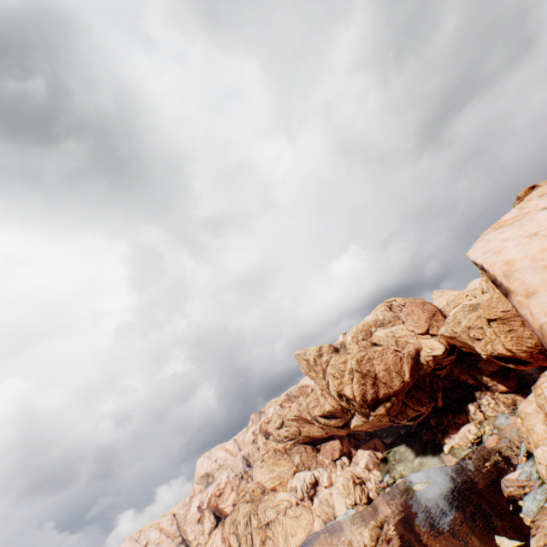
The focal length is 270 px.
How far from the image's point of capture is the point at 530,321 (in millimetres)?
6164

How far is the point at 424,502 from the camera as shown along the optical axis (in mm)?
60406

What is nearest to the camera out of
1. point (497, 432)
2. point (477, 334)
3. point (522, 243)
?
point (522, 243)

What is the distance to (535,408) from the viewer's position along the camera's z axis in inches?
1865

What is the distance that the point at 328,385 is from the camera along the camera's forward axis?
78250 millimetres

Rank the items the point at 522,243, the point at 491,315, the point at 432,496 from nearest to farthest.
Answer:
1. the point at 522,243
2. the point at 491,315
3. the point at 432,496

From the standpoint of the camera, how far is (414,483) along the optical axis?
235 ft

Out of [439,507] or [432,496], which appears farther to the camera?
[432,496]

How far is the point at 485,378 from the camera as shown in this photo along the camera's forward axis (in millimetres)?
78938

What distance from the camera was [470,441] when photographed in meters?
71.0

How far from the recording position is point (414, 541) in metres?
50.4

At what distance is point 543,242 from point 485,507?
6424cm

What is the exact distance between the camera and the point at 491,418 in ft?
241

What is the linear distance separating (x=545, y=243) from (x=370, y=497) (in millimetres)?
98059

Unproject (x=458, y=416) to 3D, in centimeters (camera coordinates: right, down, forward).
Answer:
(5201, 4024, 7688)

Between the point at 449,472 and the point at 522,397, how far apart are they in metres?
31.2

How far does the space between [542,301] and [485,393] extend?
96674mm

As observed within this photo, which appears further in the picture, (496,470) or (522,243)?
(496,470)

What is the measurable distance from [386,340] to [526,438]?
1347 inches

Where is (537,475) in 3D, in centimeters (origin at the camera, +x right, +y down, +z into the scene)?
(4299, 3296, 4459)

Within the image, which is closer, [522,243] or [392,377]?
[522,243]

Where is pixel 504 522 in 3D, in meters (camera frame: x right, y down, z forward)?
(34.95, 37.66, 41.34)

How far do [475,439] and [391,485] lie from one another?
2702cm
